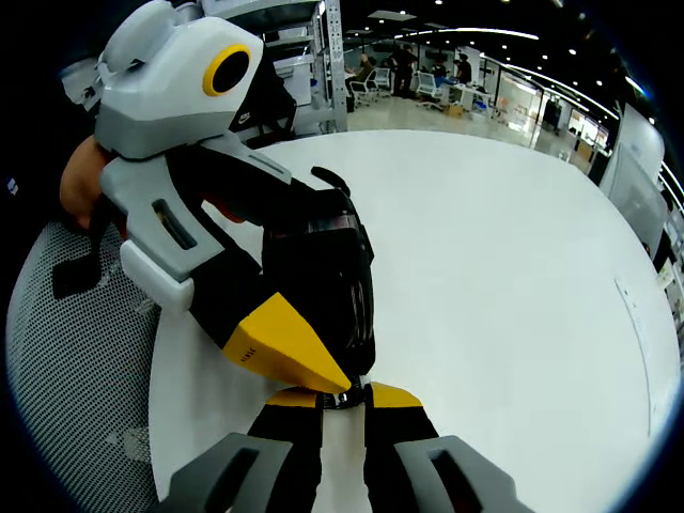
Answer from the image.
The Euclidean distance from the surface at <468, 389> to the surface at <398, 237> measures 139 millimeters.
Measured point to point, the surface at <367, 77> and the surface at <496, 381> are 4590 millimeters apart.
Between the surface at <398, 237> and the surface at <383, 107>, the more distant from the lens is the surface at <383, 107>.
